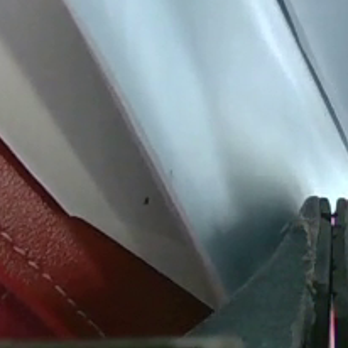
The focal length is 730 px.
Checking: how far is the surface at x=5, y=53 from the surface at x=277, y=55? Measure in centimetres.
Around 5.0 centimetres.
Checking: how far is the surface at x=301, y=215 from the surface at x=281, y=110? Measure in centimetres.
Around 2.0 centimetres.
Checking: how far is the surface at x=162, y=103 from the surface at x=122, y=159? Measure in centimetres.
Around 1.1 centimetres.
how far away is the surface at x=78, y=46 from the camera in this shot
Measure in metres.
Around 0.116 metres.
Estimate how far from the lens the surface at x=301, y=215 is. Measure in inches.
Around 5.2 inches.
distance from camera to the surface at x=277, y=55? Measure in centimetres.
Around 13.5 centimetres.
